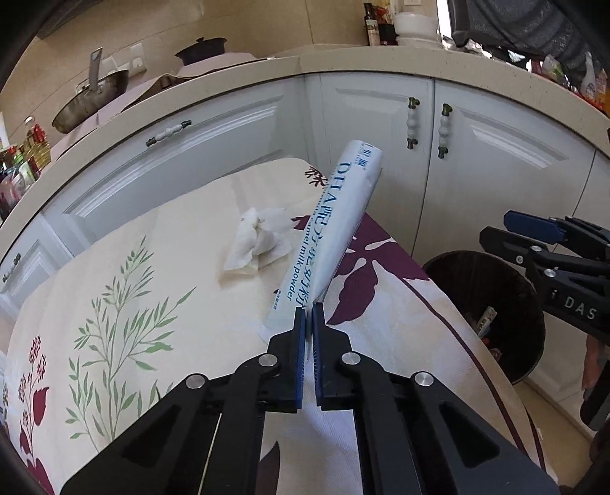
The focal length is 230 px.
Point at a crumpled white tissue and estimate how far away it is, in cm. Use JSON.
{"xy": [259, 240], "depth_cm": 17.5}
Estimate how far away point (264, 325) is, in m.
0.15
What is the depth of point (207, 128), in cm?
48.0
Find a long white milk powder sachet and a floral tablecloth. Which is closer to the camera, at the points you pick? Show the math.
Long white milk powder sachet: pixel (336, 225), depth: about 11.9 cm
Floral tablecloth: pixel (152, 248), depth: about 23.1 cm
Comparison: 11.9 < 23.1
Answer: long white milk powder sachet
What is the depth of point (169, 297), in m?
0.18
